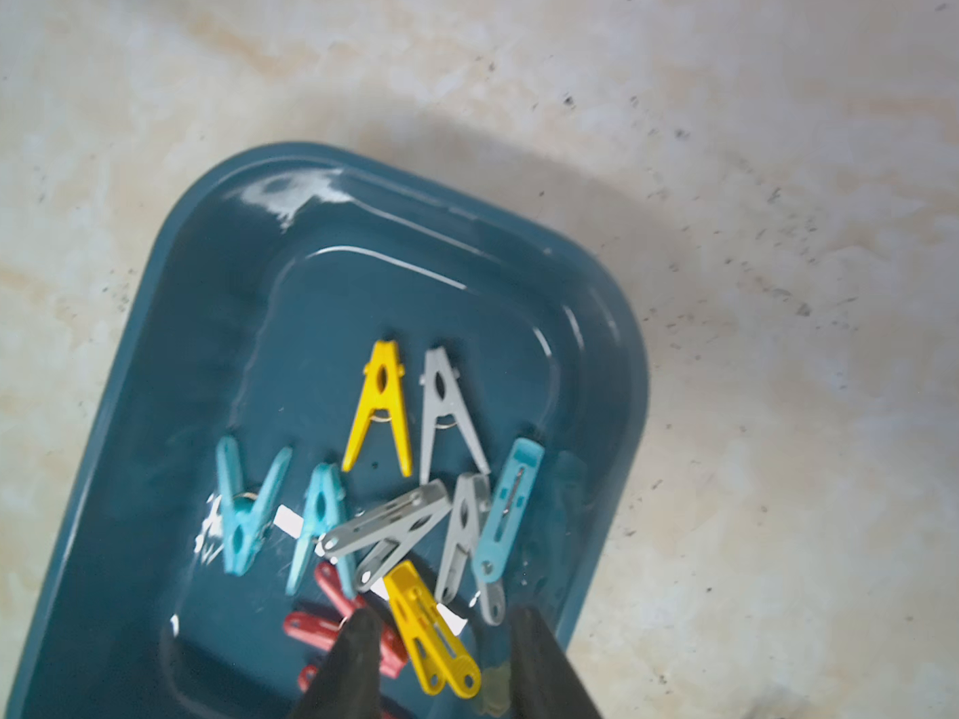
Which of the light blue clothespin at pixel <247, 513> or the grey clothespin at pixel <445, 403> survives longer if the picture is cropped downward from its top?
The light blue clothespin
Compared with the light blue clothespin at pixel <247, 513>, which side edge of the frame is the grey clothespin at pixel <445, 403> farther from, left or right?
Left
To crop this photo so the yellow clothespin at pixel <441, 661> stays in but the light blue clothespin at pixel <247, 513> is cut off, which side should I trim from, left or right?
Left
